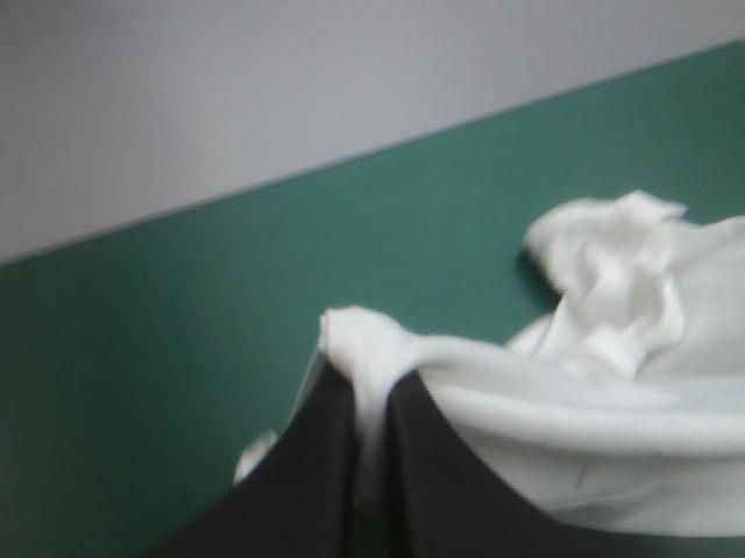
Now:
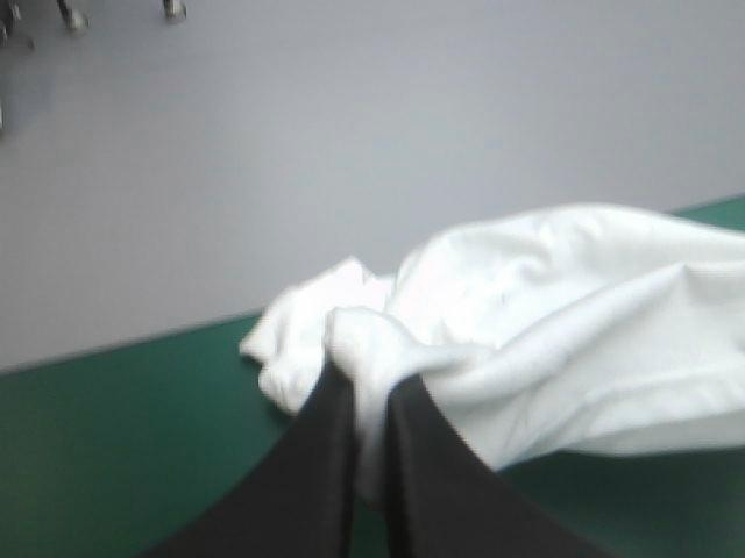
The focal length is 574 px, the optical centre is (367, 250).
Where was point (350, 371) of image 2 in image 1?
moved
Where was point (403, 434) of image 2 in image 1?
on the gripper
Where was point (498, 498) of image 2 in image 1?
on the gripper
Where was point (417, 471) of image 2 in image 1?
on the gripper
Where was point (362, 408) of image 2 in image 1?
moved
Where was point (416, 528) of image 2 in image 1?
on the gripper
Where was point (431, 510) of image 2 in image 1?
on the gripper
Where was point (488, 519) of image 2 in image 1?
on the gripper
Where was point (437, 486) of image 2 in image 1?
on the gripper
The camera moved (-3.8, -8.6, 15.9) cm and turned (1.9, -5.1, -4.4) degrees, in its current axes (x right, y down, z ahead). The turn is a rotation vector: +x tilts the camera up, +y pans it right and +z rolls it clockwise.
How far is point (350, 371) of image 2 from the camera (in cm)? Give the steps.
Same point in image 1: it moved, so can't triangulate
Depth by eye ≈ 10.8 cm
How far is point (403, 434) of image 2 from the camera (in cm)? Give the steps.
Same point in image 1: it moves with the camera, so can't triangulate
Depth by eye ≈ 8.7 cm
